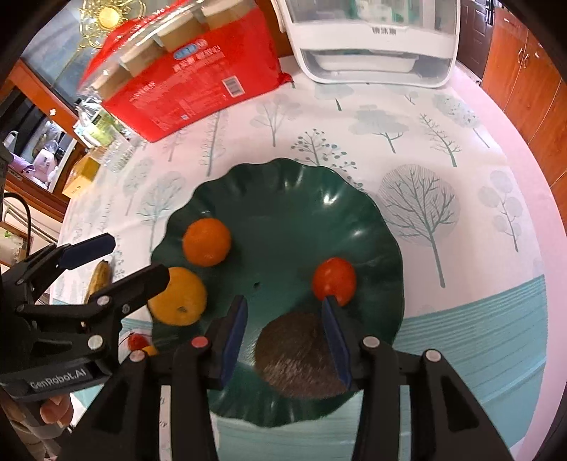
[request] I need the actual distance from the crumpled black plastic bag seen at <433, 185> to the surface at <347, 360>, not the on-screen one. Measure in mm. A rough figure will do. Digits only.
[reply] No crumpled black plastic bag in view
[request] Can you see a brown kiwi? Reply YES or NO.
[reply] YES
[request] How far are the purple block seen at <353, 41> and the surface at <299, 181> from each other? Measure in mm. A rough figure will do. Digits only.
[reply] Not in this picture
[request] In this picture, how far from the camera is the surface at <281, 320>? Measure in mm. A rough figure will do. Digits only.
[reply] 134
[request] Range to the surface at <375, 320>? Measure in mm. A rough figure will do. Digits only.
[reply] 140
